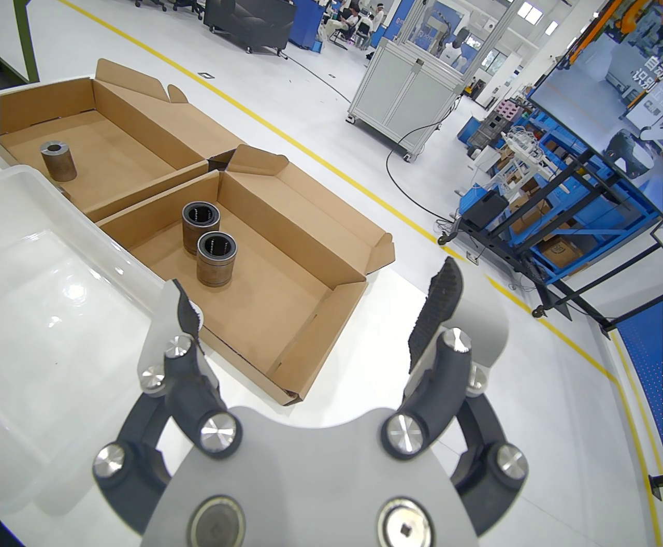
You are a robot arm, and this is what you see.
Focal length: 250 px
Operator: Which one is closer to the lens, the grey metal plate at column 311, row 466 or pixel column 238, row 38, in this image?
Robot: The grey metal plate at column 311, row 466 is nearer.
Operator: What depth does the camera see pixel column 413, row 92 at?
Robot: Around 8.2 ft.
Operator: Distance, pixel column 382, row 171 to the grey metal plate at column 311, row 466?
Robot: Estimated: 8.3 ft.
